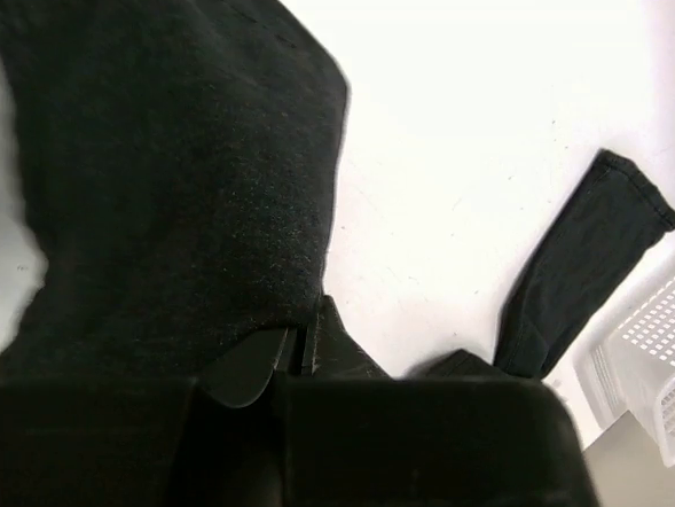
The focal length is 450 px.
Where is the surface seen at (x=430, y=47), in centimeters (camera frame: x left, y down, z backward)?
(-6.5, -14.4, -31.5)

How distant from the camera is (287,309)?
12.3 centimetres

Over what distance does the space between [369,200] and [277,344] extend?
269 mm

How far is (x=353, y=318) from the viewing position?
413 millimetres

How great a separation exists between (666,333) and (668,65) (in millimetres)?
354

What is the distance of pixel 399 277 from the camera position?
412 mm

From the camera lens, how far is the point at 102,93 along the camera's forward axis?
0.195 metres

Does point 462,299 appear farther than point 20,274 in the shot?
Yes

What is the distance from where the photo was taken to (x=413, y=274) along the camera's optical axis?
1.375 feet

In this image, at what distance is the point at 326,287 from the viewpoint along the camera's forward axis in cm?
38.1

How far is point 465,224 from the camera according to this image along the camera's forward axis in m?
0.417

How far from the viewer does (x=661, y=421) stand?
2.120ft

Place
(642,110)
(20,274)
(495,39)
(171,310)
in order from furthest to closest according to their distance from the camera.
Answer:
(642,110), (495,39), (20,274), (171,310)

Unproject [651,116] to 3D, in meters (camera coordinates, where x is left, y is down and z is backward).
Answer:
(-0.316, -0.138, -0.456)

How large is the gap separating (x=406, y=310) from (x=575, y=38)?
272mm

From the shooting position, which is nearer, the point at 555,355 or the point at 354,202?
the point at 354,202

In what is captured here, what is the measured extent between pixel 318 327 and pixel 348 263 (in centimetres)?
26.9

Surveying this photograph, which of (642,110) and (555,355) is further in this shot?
(555,355)

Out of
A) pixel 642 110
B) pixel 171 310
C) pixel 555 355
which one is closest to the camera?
pixel 171 310

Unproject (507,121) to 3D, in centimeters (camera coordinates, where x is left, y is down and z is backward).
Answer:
(-14.2, -11.1, -37.8)

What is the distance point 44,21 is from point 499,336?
20.02 inches

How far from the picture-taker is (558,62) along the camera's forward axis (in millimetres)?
372

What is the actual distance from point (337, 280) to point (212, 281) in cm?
24.8
